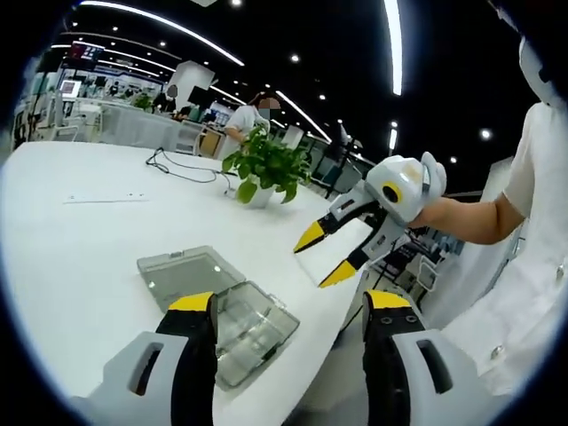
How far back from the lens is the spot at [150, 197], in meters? 0.437 m
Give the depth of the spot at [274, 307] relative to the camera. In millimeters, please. 280 mm
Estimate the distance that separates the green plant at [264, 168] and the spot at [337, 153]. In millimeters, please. 1884 mm
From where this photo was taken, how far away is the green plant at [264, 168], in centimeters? 67.1 cm
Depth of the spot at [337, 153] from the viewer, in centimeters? 230.0 cm
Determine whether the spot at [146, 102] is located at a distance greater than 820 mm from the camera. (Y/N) Y
